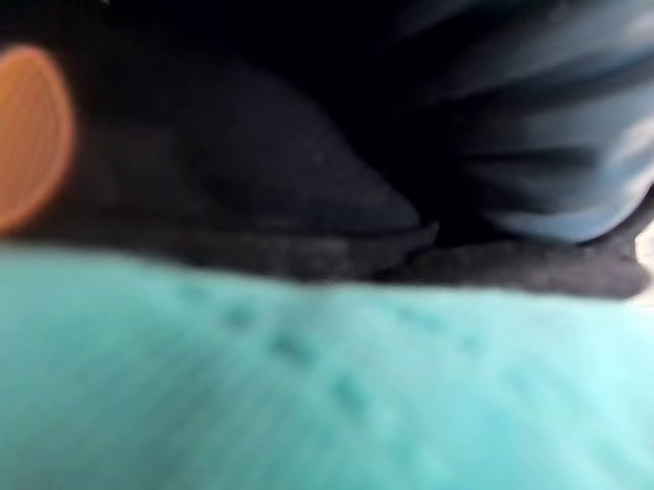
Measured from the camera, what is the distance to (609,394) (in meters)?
0.048

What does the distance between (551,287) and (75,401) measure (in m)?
0.080

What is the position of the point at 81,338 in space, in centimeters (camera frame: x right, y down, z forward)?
(-2.9, 0.9, 3.7)

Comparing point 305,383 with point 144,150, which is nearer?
point 305,383

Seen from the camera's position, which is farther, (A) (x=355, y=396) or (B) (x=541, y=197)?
(B) (x=541, y=197)

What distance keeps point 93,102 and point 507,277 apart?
92 millimetres

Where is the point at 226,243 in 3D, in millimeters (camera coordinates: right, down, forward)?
(-21, -4, 63)

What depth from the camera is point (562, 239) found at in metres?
0.073

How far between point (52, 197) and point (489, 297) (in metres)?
0.080

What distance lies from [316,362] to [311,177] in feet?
0.140

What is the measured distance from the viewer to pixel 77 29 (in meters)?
0.064

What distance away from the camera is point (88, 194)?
0.060m

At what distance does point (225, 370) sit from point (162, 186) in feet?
0.143

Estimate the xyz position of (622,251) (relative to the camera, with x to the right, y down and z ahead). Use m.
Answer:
(0.069, -0.003, 0.077)

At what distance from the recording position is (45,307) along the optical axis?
0.120 feet

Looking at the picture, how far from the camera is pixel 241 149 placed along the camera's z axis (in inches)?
2.66

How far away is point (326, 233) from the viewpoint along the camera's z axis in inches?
2.67

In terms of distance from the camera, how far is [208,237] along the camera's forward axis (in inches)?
2.45

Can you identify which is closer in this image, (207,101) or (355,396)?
(355,396)

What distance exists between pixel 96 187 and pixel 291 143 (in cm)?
3.9

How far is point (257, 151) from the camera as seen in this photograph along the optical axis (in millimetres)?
68
